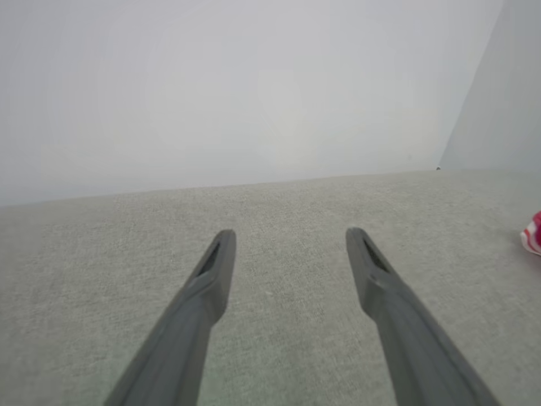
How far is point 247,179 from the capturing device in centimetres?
52.5

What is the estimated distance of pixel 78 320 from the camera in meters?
0.170

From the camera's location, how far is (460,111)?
60.7cm

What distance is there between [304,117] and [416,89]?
0.829ft

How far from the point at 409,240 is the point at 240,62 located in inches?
13.51

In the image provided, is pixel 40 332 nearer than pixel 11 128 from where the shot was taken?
Yes

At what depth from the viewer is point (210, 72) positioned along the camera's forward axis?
40.9 cm

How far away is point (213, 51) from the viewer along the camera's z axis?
1.290 feet

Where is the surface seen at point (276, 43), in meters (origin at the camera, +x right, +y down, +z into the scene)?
(0.009, -0.241, 0.410)

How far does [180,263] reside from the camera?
211 millimetres

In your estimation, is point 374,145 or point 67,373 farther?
point 374,145

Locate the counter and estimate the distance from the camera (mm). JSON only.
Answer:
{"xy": [298, 203], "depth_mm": 290}

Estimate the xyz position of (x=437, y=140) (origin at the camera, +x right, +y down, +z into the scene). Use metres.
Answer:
(0.402, -0.152, 0.635)

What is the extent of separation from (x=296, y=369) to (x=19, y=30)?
1.459 feet

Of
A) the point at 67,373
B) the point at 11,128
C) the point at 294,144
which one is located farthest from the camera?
the point at 294,144

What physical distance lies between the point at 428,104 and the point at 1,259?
0.696 metres

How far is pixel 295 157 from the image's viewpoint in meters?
0.536

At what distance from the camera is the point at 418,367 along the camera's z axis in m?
0.060

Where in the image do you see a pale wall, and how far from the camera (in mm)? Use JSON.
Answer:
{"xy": [215, 85], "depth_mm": 422}
